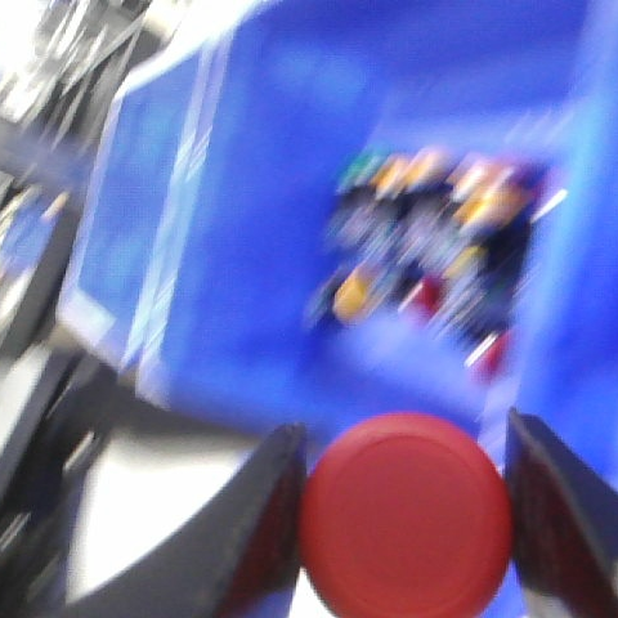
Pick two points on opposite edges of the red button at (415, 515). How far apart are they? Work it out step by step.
Actual size ≈ 3.3 cm
Edges: (300, 515), (510, 515)
Size in the image = 510 - 300 = 210 px
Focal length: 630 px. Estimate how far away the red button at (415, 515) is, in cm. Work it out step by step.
Depth = focal length * actual size / size in the image = 630 * 3.3 / 210 = 9.9 cm
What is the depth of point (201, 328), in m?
0.490
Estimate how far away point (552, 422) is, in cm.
18.0
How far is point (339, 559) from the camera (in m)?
0.094
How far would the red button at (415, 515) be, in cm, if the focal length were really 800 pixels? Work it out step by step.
Depth = focal length * actual size / size in the image = 800 * 3.3 / 210 = 12.6 cm
